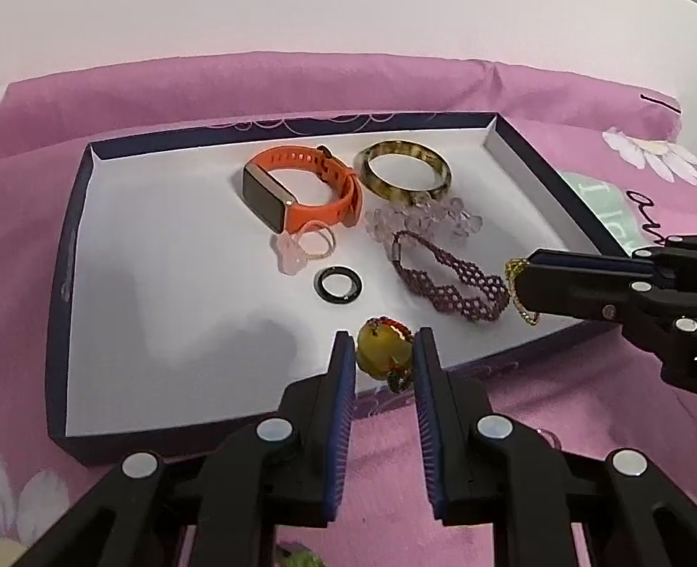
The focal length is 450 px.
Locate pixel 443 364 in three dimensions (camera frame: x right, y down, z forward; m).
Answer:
(0.044, 0.038, 0.204)

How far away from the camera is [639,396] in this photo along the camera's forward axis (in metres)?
0.198

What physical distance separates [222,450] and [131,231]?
0.617 feet

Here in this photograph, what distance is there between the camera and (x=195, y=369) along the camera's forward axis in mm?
184

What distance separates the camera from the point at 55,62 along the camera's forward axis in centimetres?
26.0

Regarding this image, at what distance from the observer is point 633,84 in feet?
1.410

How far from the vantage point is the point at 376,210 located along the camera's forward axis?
253mm

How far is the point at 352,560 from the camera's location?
143mm

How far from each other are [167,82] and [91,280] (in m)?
0.171

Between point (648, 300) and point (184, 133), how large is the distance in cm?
25.8

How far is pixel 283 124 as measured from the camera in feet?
0.880

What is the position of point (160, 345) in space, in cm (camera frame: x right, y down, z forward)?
(-8.5, 3.0, 18.8)

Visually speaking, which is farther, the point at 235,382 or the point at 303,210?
the point at 303,210

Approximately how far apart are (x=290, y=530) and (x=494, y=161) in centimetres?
28.8

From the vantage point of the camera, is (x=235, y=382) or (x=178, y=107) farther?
(x=178, y=107)

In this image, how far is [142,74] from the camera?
0.924 ft

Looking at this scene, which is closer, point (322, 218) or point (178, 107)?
point (322, 218)

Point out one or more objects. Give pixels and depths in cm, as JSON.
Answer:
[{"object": "yellow bead charm", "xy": [386, 348], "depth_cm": 12.3}, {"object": "tray", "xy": [84, 271], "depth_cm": 20.4}]
